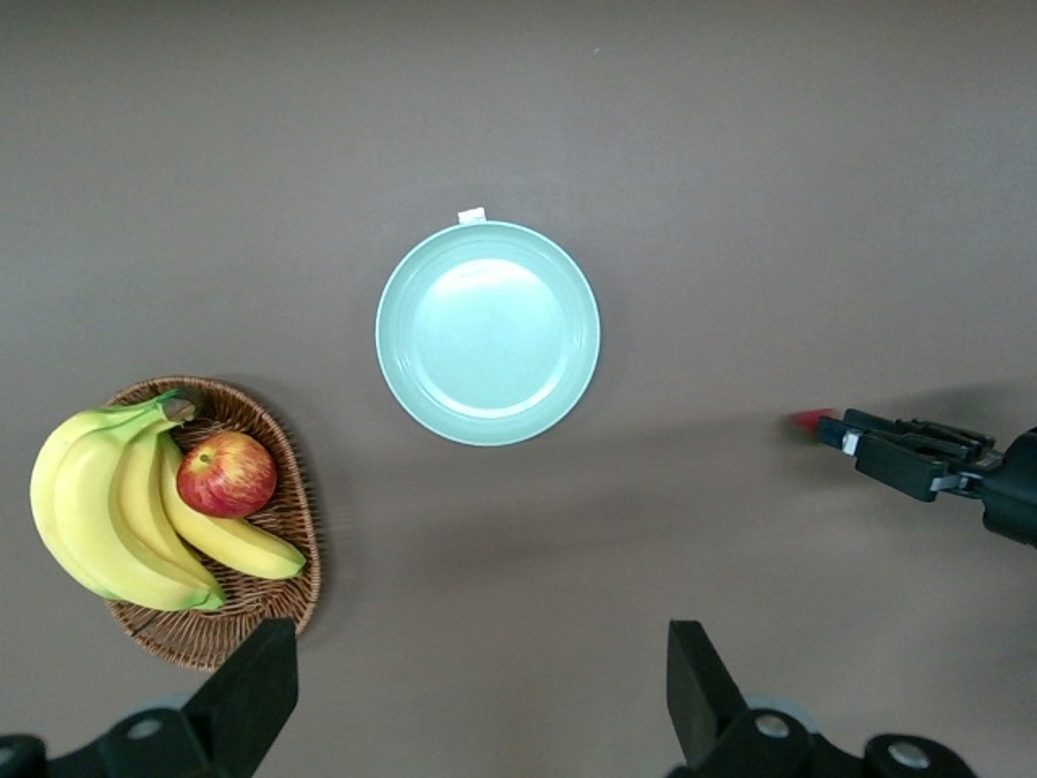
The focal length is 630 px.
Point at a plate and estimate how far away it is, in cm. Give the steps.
Position in the image: (488, 331)
Opposite edges: (487, 221), (487, 444)
Apparent size = 444 - 221 = 223 px
Actual size ≈ 19.7 cm
Distance = focal length * actual size / apparent size = 630 * 19.7 / 223 = 55.7 cm
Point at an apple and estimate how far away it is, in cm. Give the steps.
Position in the image: (229, 474)
Opposite edges: (226, 431), (226, 517)
Apparent size = 517 - 431 = 86 px
Actual size ≈ 7.3 cm
Distance = focal length * actual size / apparent size = 630 * 7.3 / 86 = 53.5 cm
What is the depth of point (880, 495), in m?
0.60
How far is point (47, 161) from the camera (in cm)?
55.3
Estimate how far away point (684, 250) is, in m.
0.57
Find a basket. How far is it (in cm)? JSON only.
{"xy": [192, 639], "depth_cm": 59.1}
